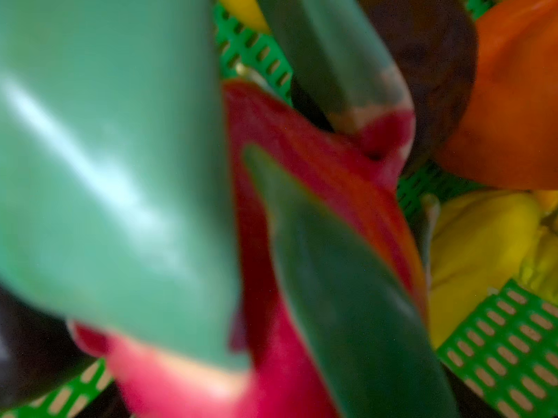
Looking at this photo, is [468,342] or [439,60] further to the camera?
[468,342]

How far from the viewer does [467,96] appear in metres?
0.077

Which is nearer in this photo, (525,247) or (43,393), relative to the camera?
(43,393)

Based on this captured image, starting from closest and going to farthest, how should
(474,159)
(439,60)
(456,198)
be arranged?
(439,60) → (474,159) → (456,198)

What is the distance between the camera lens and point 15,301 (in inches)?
2.59

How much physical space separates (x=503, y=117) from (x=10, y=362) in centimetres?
16.6

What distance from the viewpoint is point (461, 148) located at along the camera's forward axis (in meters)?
0.098

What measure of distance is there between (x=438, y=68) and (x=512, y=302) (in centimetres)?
12.4

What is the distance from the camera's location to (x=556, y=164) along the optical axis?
0.079 meters

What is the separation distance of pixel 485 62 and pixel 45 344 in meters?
0.163

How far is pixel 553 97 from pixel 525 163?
24 mm

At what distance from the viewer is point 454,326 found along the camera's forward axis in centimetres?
12.6

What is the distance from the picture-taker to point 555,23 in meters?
0.066

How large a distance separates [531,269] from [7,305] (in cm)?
19.7

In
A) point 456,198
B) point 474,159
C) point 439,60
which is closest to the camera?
point 439,60

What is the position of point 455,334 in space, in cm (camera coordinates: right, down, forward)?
(9.7, 6.4, 12.8)

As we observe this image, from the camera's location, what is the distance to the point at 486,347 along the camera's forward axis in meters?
0.118

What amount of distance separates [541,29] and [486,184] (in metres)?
0.057

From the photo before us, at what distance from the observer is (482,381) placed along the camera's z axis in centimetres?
11.2

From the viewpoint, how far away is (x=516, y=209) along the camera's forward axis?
0.334 feet

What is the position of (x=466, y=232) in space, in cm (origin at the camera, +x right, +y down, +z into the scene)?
(8.8, 1.0, 10.9)

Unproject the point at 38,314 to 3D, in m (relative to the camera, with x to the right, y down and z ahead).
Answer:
(-0.068, 0.028, 0.067)
